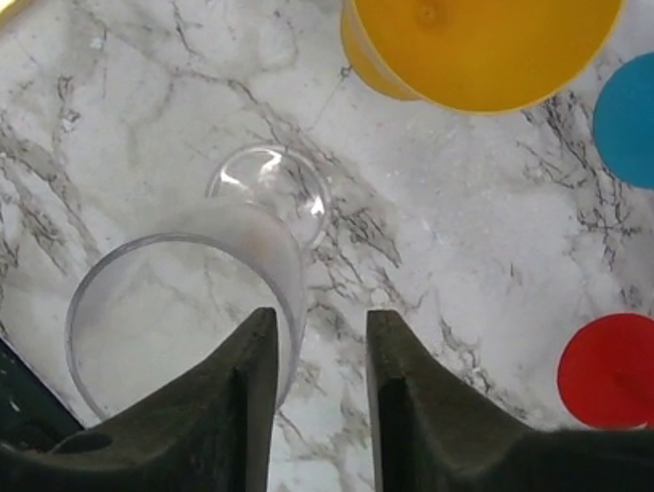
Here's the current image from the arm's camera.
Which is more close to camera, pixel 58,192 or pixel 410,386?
pixel 410,386
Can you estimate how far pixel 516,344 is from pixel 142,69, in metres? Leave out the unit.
0.259
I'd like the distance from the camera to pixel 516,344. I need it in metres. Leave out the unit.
0.368
